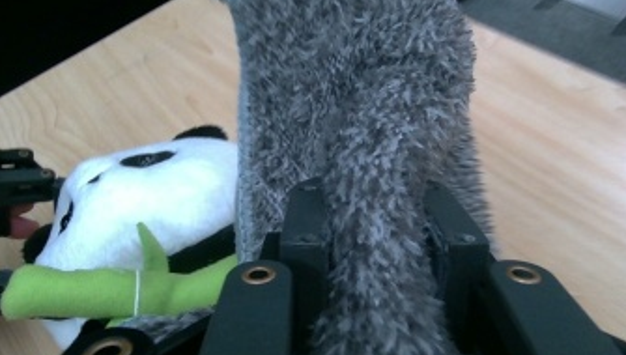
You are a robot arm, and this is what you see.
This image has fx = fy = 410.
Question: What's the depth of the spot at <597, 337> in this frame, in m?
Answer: ~0.055 m

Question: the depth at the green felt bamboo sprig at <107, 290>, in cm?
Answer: ~13.3 cm

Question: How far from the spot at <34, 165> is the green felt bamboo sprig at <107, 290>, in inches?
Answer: ~6.8 in

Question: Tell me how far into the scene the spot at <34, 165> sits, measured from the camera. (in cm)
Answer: ~26.1 cm

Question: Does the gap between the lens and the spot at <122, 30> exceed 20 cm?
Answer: yes

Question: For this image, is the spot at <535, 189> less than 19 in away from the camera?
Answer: yes

